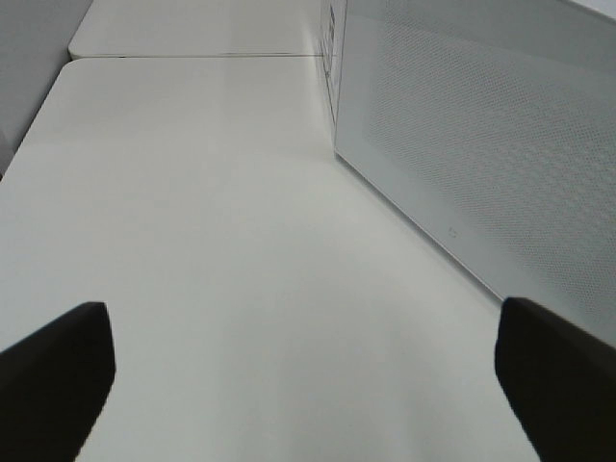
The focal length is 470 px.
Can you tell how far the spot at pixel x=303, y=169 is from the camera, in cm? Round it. It's about 50 cm away.
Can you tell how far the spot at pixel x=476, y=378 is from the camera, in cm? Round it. It's about 34 cm away.
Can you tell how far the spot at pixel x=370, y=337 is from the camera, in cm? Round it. It's about 37 cm away.
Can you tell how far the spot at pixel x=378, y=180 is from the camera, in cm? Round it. It's about 46 cm away.
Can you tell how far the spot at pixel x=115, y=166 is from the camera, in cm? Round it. It's about 52 cm away.
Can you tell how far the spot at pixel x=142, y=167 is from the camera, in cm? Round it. It's about 52 cm away.
